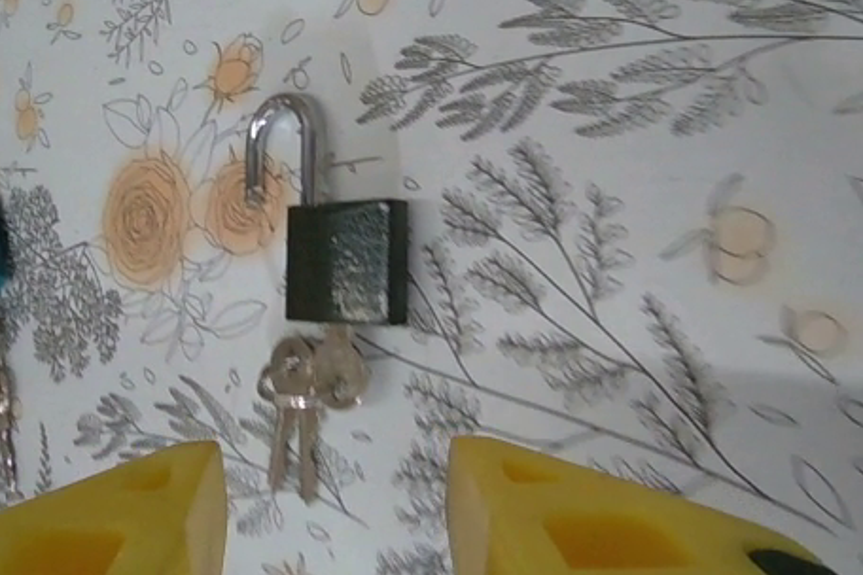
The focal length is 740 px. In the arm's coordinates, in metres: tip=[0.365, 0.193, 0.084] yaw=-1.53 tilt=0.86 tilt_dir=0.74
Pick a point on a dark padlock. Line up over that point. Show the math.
Dark padlock: at (349, 271)
Spot straight below the gripper: (545, 419)
Offset right in the image: about -0.040 m
Offset up in the image: about 0.032 m
Image right, in the arm's axes = (cos(yaw), sin(yaw)) = (cos(-1.53), sin(-1.53)) = (0.041, -0.999)
Image up, in the arm's axes = (-sin(yaw), cos(yaw)) = (0.999, 0.041)
Move = offset right * image right + offset up * image up = -0.040 * (0.041, -0.999) + 0.032 * (0.999, 0.041) = (0.030, 0.041) m
Target = tip + move = (0.365, 0.193) + (0.030, 0.041) = (0.395, 0.234) m
Length of the move = sqrt(0.030^2 + 0.041^2) = 0.051 m
Lined up already (within 0.02 m)? 0.051 >= 0.02, so no
